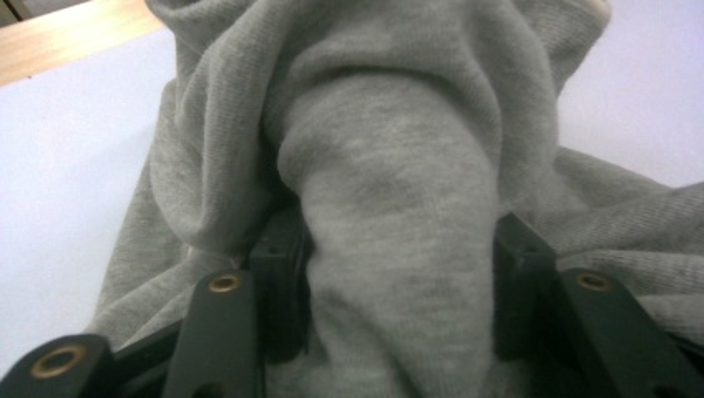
1. Order the spot at pixel (384,337) and the spot at pixel (95,120) by distance to the camera: which is closest?
the spot at pixel (384,337)
2. Order the spot at pixel (173,209) and the spot at pixel (110,161) by distance to the camera: which is closest?
the spot at pixel (173,209)
3. Camera-to-spot at pixel (210,300) range? Round it. Say it as you would aloud.
six centimetres
4. Give me the depth of the spot at pixel (520,373). Round it. Say it as you would aloud.
seven centimetres
5. Looking at this photo, what's the depth of the spot at pixel (286,40)? Round it. Say it as you would aloud.
seven centimetres
